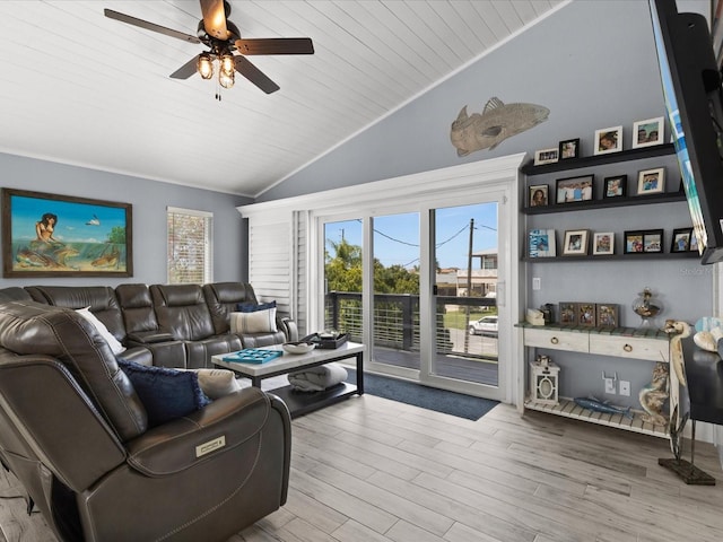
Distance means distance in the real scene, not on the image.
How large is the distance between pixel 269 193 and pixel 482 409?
4.32 metres

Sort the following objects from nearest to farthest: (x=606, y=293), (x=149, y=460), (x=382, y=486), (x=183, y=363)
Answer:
(x=149, y=460), (x=382, y=486), (x=606, y=293), (x=183, y=363)

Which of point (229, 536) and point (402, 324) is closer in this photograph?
point (229, 536)

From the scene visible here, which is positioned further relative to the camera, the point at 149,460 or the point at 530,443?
the point at 530,443

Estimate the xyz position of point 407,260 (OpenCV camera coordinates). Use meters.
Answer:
(0.51, -0.12, 4.46)

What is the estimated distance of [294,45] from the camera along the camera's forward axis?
7.95ft

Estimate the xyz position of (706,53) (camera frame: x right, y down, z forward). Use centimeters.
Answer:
(88, -56, 102)

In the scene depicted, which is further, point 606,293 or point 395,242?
point 395,242

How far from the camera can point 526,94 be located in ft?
11.9

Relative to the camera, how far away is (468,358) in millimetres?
4047

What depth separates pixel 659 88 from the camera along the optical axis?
9.80ft

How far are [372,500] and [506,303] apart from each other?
7.39ft

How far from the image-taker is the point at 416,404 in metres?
3.60

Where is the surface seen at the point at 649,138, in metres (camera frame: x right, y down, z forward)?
(2.11, -0.97, 2.91)

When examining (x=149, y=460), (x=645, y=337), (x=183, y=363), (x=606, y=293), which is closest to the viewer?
(x=149, y=460)

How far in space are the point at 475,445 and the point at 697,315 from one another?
1.87 meters

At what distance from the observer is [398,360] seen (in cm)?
456

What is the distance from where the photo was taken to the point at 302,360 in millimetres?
3217

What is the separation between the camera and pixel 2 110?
11.3 feet

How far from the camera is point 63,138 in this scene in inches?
156

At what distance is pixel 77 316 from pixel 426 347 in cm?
335

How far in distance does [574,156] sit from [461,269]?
1407 mm

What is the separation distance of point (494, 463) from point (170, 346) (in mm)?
3116
